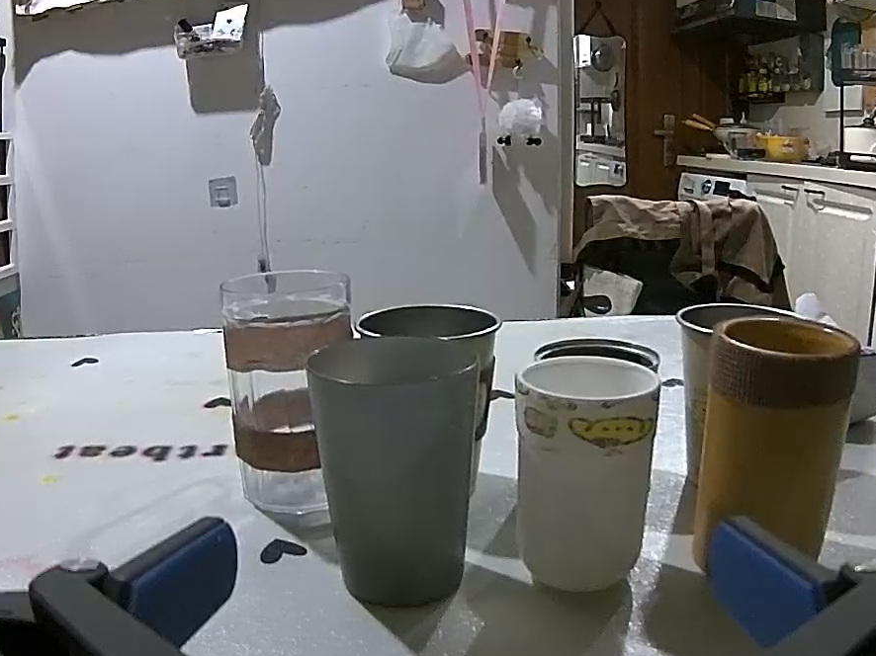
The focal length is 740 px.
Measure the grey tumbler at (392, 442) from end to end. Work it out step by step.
Physical span ≈ 12.6 cm
Endpoints: (392, 337), (392, 605)
Span in the image = 605 − 337 = 268 px
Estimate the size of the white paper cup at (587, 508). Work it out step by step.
Physical span ≈ 11.0 cm
Endpoints: (587, 357), (587, 590)
Span in the image = 590 − 357 = 233 px
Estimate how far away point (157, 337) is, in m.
0.78
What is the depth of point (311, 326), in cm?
39.1
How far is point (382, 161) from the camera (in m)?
1.36
